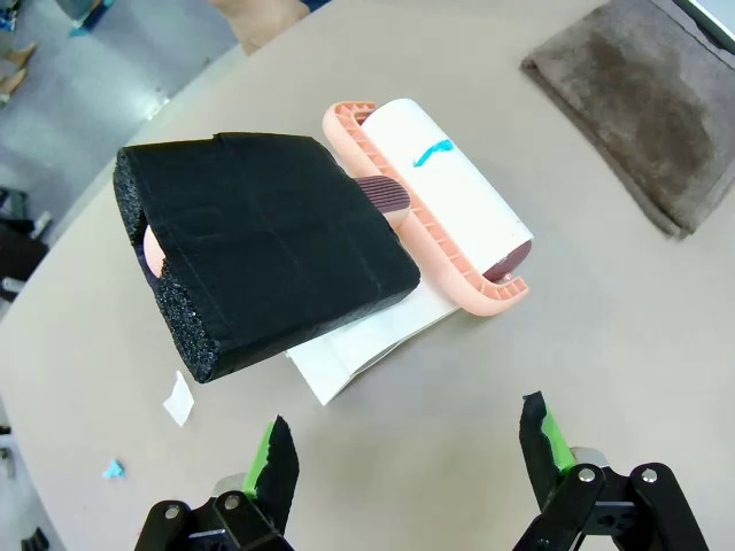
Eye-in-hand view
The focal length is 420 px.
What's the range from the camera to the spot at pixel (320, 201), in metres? About 0.145 m
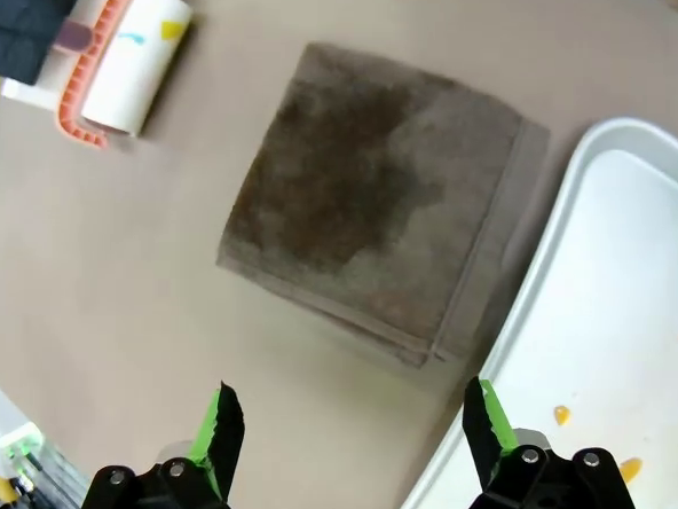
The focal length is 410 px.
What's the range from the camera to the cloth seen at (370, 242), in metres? About 0.250 m
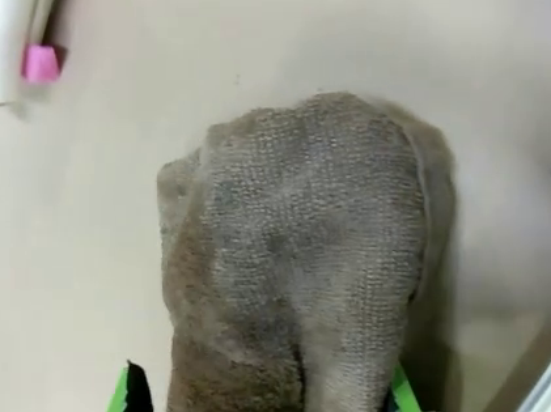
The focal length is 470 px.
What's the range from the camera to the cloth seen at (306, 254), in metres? About 0.130 m
